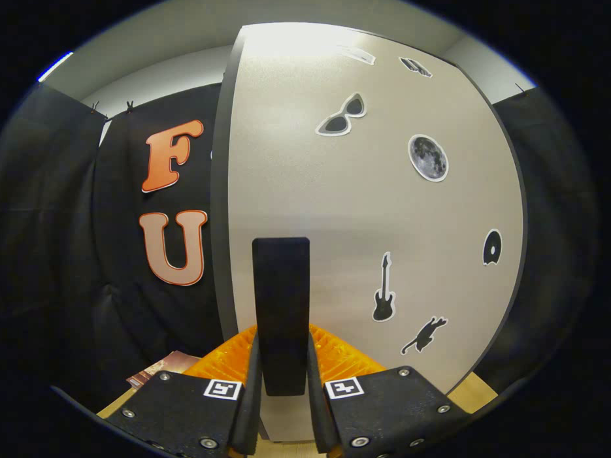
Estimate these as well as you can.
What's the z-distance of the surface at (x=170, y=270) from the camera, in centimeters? around 62.0 cm
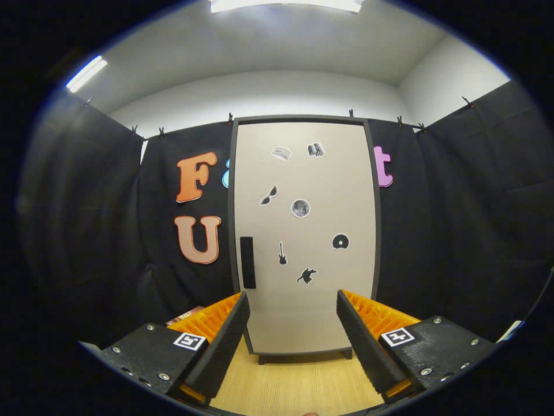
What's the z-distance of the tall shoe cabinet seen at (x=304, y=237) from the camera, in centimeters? around 42.6 cm
